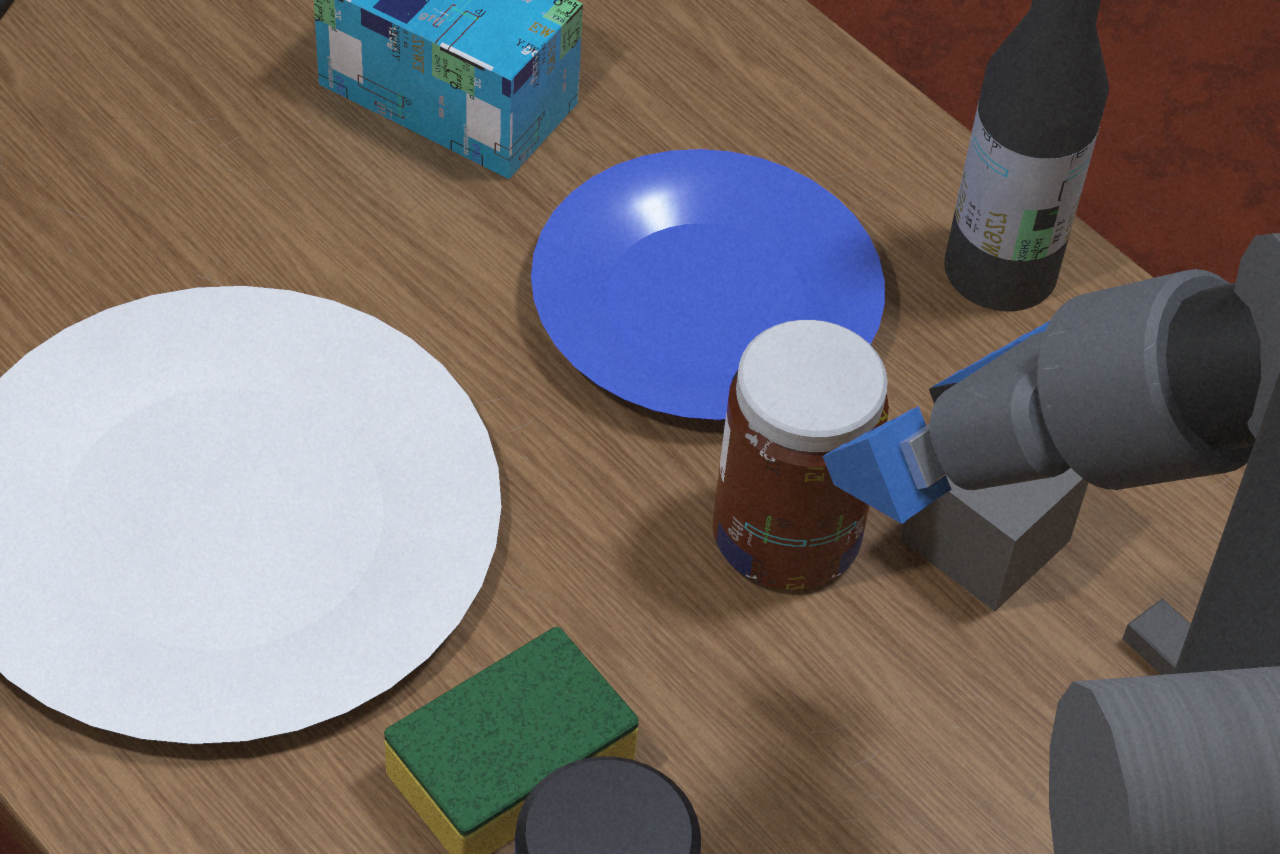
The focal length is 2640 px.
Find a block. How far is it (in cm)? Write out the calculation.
Location: (1158, 636)
Endpoints: (1142, 657), (1180, 615)
Span in the image = √((1180 - 1142)² + (657 - 615)²) = 57 px
Real span ≈ 2.7 cm
Depth = focal length × real span / span in the image = 2640 × 2.7 / 57 = 125.1 cm
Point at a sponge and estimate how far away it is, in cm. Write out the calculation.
Location: (504, 740)
Endpoints: (413, 807), (606, 680)
Span in the image = √((606 - 413)² + (807 - 680)²) = 231 px
Real span ≈ 10.2 cm
Depth = focal length × real span / span in the image = 2640 × 10.2 / 231 = 116.6 cm
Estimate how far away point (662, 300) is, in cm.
135.4
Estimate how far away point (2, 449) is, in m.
1.265
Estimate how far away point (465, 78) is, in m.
1.364
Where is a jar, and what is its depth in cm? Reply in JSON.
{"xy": [782, 450], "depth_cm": 117.0}
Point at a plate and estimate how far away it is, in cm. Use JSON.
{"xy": [234, 513], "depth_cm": 125.9}
